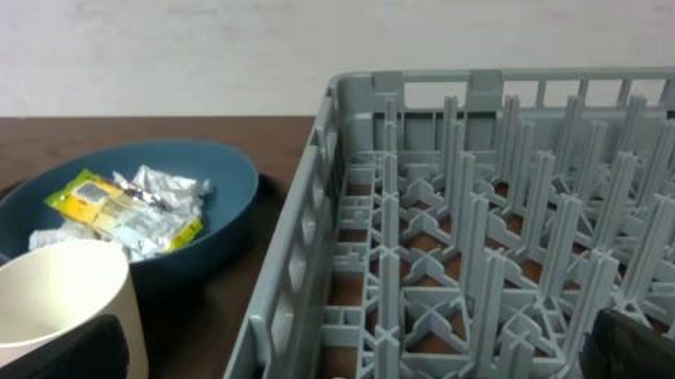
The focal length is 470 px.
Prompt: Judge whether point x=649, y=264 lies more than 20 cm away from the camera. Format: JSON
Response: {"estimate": true}

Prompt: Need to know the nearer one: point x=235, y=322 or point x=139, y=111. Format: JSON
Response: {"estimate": "point x=235, y=322"}

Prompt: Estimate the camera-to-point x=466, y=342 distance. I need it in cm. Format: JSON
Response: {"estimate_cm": 28.0}

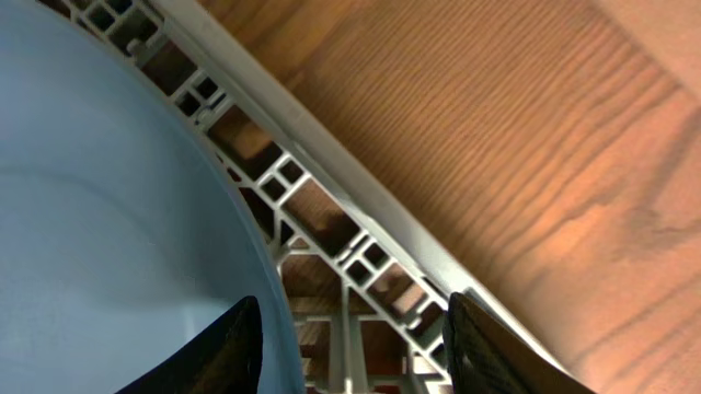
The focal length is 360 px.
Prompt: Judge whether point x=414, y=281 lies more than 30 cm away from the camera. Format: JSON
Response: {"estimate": false}

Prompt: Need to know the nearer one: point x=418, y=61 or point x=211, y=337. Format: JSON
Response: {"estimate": "point x=211, y=337"}

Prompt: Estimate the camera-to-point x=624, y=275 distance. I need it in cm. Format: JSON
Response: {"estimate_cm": 21.7}

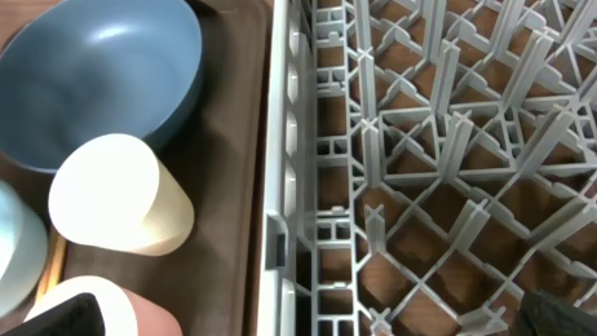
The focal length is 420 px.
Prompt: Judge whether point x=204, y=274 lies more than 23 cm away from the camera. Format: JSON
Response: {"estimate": true}

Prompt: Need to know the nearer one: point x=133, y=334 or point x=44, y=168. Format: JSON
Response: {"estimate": "point x=133, y=334"}

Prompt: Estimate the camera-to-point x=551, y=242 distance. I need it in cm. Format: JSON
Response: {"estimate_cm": 26.9}

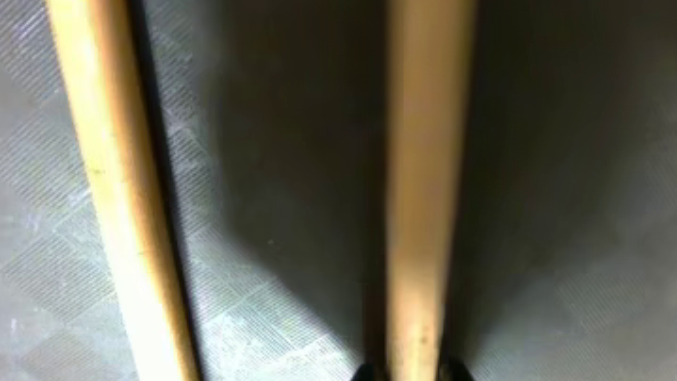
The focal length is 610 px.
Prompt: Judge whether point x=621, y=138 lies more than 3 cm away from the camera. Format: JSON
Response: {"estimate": true}

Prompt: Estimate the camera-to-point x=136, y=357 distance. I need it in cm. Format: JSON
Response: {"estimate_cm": 9.9}

